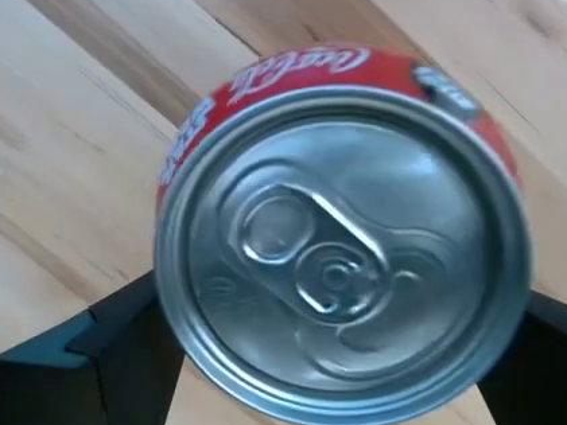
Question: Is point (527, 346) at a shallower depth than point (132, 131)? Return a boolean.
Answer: True

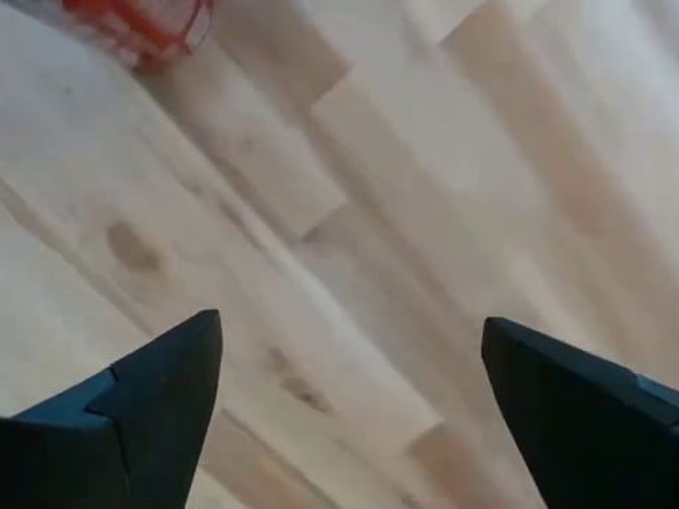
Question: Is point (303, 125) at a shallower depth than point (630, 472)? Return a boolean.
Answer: False

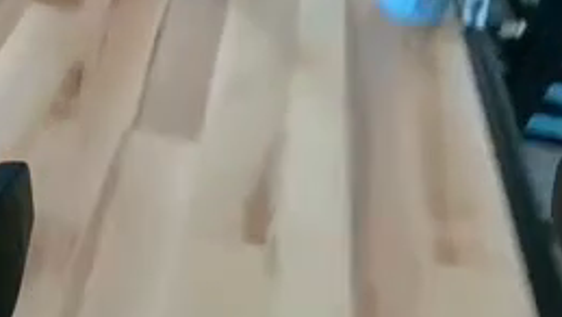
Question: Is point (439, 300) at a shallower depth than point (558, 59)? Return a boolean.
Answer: True

